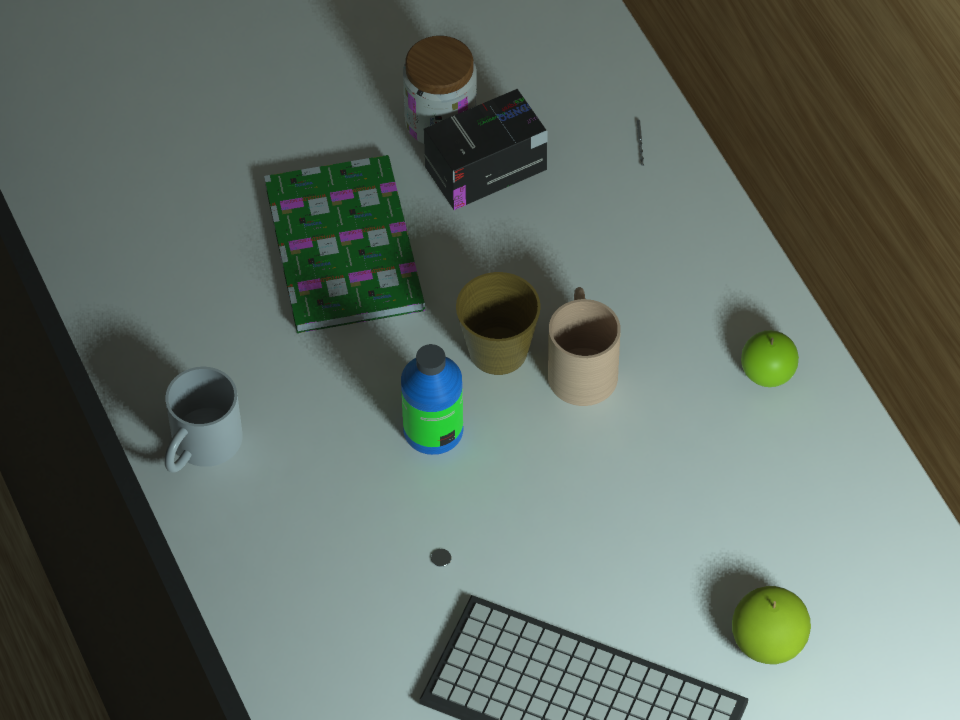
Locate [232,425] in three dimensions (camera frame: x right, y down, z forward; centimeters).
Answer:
(-25.7, 6.8, 319.4)

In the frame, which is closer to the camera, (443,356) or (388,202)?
(443,356)

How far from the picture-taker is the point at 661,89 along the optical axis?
3.508 meters

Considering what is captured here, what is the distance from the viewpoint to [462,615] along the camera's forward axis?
3.111m

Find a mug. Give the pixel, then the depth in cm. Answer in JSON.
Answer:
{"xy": [583, 351], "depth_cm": 330.2}

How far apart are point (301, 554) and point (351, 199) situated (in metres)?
0.448

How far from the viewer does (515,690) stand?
306.3 centimetres

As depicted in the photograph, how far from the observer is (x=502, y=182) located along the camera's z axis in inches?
134.59

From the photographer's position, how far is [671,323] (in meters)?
3.326

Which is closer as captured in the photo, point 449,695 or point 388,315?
point 449,695

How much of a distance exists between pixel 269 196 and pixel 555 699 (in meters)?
0.699

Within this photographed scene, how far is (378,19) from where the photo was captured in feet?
11.710

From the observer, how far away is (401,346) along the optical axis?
331.2 centimetres

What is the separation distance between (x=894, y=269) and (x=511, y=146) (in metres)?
0.662

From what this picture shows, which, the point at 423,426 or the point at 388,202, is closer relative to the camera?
the point at 423,426

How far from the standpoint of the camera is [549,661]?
308.1 centimetres

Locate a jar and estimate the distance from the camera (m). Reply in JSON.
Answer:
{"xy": [437, 82], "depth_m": 3.376}

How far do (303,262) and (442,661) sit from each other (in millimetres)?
516

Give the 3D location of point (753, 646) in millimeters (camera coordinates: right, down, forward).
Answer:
(272, 284, 3049)
